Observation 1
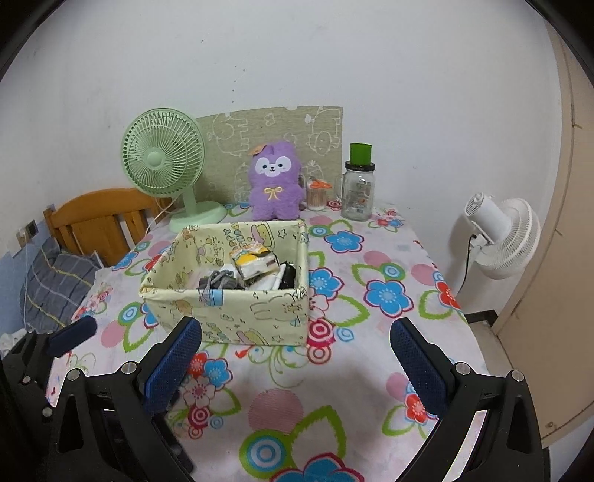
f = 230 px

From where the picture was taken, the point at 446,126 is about 51.5cm away.
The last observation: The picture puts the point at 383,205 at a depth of 63.3cm.
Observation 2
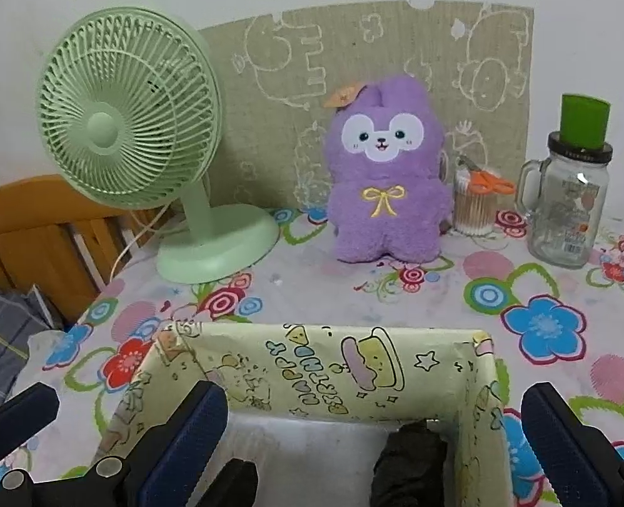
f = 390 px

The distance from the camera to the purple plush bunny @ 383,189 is 39.8cm.
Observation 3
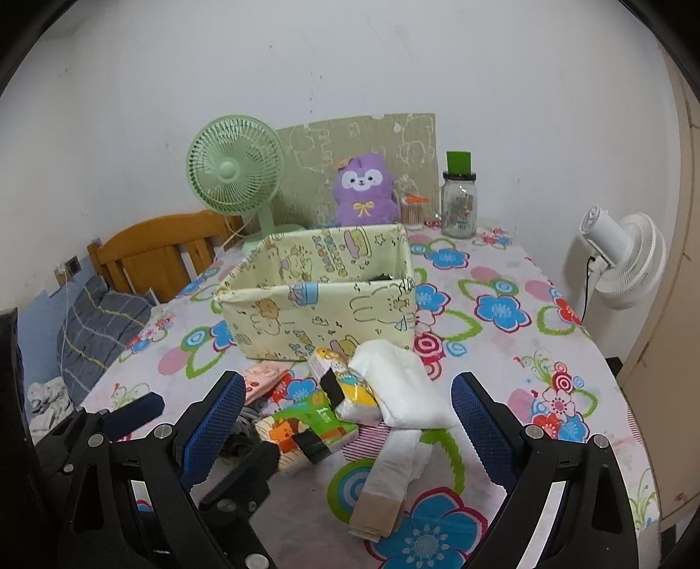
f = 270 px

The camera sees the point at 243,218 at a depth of 74.7cm.
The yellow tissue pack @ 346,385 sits 20.2cm from the camera.
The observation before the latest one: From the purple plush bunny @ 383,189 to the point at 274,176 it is 22.2cm.
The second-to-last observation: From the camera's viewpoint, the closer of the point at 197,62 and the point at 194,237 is the point at 197,62.
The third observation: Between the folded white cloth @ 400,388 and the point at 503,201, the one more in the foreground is the folded white cloth @ 400,388.
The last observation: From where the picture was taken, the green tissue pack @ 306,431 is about 19.5cm away.
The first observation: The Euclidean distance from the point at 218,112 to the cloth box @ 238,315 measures 59.2cm.
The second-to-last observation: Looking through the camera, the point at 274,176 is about 57.0cm away.
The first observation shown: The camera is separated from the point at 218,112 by 54.3cm.
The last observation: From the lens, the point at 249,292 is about 24.2cm away.
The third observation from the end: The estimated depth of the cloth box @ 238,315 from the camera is 23.4cm.
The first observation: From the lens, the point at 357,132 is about 56.7cm away.
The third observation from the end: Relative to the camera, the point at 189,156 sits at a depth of 42.7cm.
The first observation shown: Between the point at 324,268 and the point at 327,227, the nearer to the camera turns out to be the point at 324,268.
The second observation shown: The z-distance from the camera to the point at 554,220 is 34.6cm.
